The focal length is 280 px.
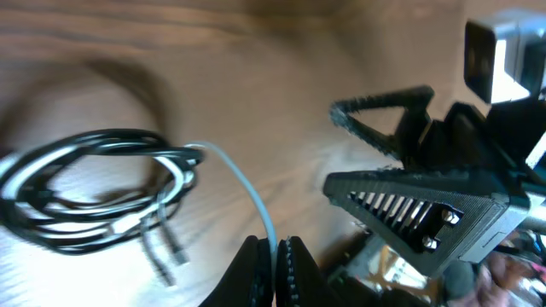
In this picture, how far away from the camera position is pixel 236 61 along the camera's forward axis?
0.928 feet

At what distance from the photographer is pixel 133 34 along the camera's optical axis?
21.6 cm

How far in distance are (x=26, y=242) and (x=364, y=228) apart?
52.0cm

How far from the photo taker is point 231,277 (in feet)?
0.21

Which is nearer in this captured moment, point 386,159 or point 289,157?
point 289,157

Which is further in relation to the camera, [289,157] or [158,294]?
[289,157]

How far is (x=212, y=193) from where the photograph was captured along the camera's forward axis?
0.30 meters

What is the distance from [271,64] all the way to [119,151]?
0.19 meters

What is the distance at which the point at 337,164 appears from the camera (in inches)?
17.54

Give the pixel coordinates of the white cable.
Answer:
[253, 191]

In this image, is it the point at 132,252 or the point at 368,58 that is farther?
the point at 368,58

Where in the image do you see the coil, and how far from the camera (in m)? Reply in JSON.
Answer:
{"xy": [94, 192], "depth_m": 0.222}

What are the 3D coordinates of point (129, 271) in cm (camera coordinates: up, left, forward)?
(-11.0, 13.6, 25.6)

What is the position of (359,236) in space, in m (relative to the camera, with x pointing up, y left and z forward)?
(-0.166, -0.169, 0.554)

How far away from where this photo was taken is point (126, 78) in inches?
8.64

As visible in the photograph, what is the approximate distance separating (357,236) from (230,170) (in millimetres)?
353

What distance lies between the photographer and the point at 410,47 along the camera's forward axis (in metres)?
0.53

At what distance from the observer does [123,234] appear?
0.800 feet

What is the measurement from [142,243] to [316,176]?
9.77 inches
